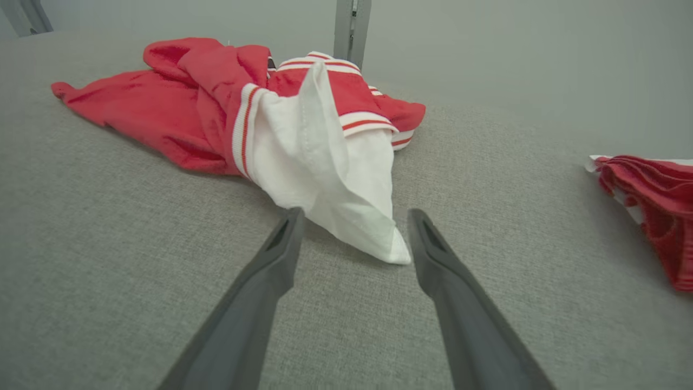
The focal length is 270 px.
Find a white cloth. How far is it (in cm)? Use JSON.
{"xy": [323, 172], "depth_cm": 12.8}
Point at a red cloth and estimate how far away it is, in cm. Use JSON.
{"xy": [621, 168], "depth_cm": 21.4}
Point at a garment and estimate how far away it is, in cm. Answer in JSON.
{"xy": [206, 102], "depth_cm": 19.7}
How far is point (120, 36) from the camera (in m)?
0.424
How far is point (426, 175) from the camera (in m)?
0.225
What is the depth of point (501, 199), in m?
0.217
